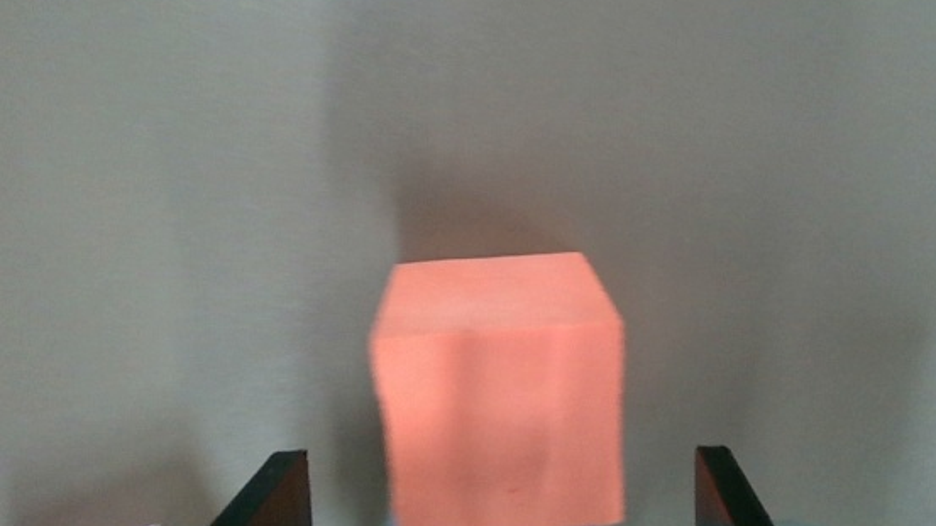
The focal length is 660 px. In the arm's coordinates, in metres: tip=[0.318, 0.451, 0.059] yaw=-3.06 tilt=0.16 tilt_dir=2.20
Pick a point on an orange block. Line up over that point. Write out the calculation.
Orange block: at (500, 396)
Spot straight below the gripper: (502, 453)
Gap right in the picture ≈ 0.000 m
Gap up in the picture ≈ 0.016 m
Picture right, in the arm's axes = (cos(yaw), sin(yaw)) = (cos(-3.06), sin(-3.06)) = (-0.997, -0.082)
Picture up, in the arm's axes = (-sin(yaw), cos(yaw)) = (0.082, -0.997)
Move = gap right · picture right + gap up · picture up = 0.000 · (-0.997, -0.082) + 0.016 · (0.082, -0.997) = (0.001, -0.016) m
Goal = tip + move = (0.318, 0.451) + (0.001, -0.016) = (0.319, 0.435) m
Length of the move = √(0.001² + (-0.016)²) = 0.016 m
Lined up before the move (within 0.02 m)? 0.016 < 0.02, so yes
